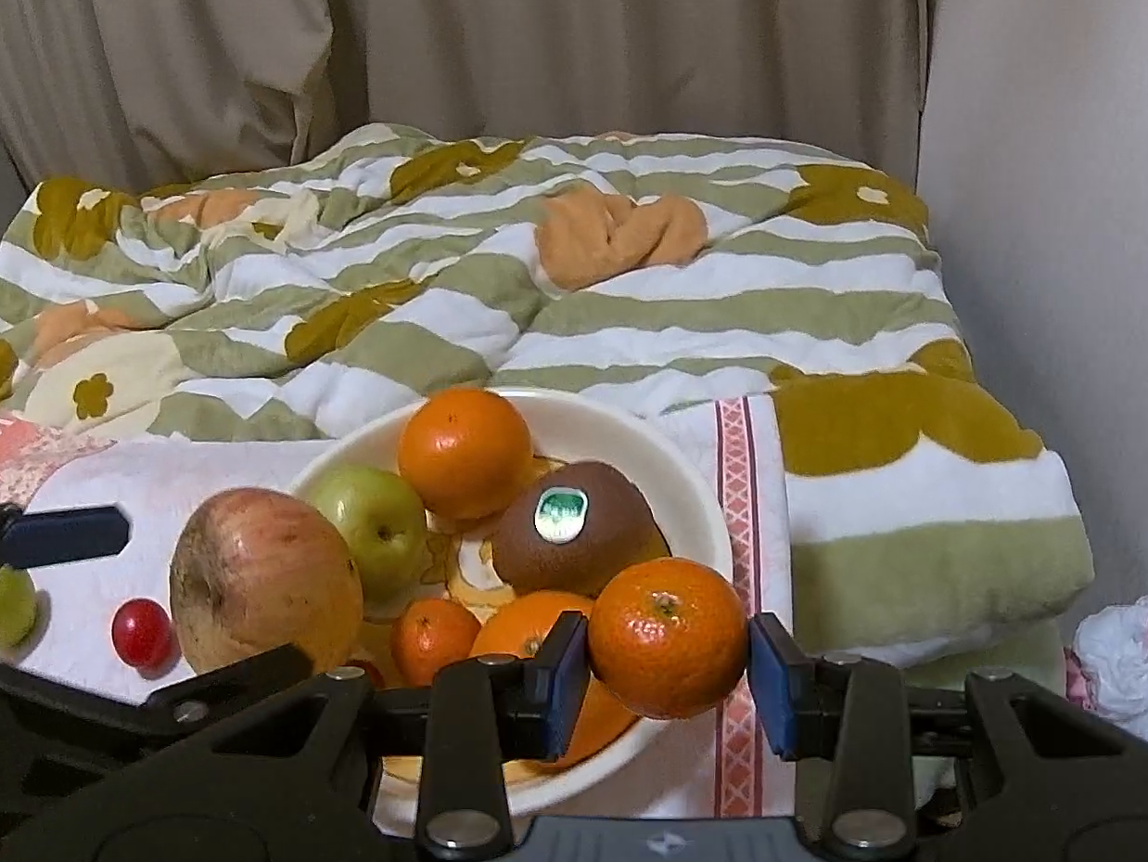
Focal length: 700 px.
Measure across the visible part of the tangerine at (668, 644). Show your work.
True span ≈ 3.3 cm
Opposite edges: (668, 558), (668, 720)
Apparent span = 720 - 558 = 162 px
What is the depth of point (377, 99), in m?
1.20
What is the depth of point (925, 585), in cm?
41.6
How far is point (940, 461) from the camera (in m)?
0.44
